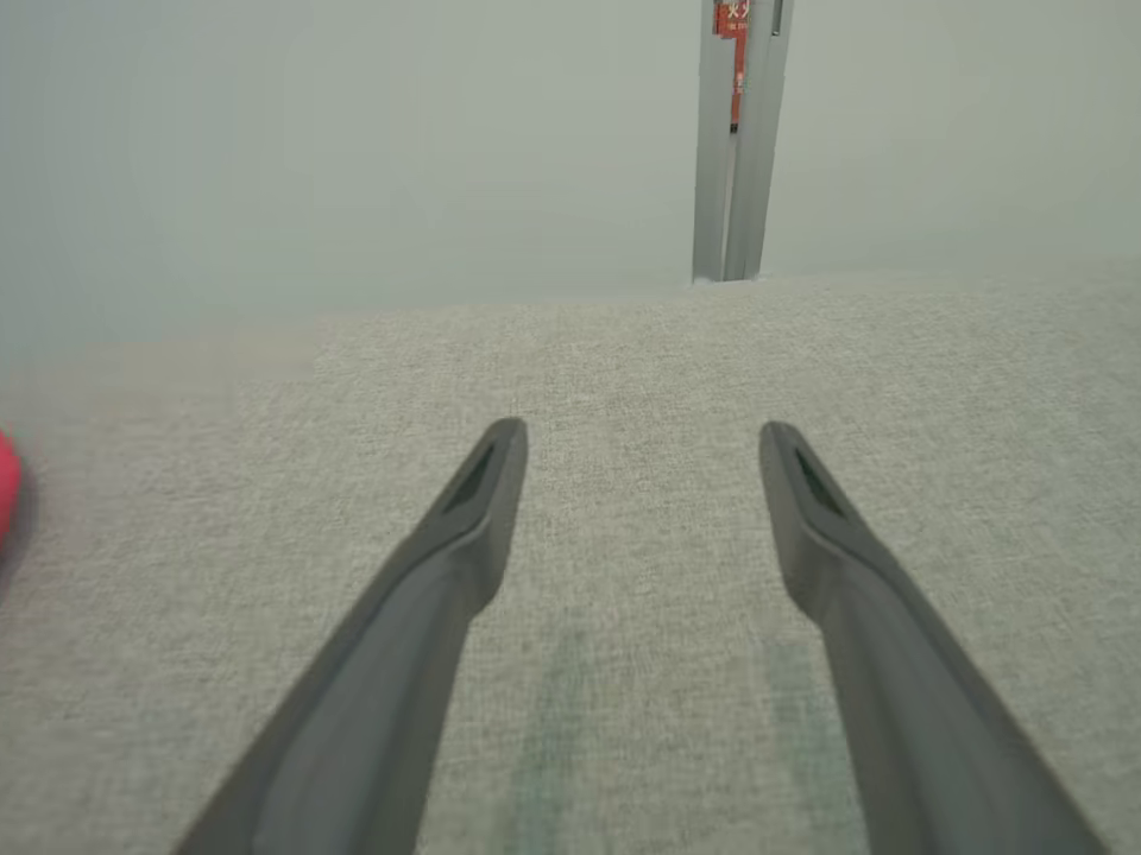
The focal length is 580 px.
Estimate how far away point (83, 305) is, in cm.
56.3
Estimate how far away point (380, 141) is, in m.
0.51
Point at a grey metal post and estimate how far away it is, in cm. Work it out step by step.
Location: (737, 144)
Edge pixels: (697, 137), (776, 142)
Span in the image = sqrt((776 - 697)^2 + (142 - 137)^2) = 79 px
Real span ≈ 7.8 cm
Depth = focal length * real span / span in the image = 580 * 7.8 / 79 = 57.3 cm
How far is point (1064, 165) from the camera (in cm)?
60.2
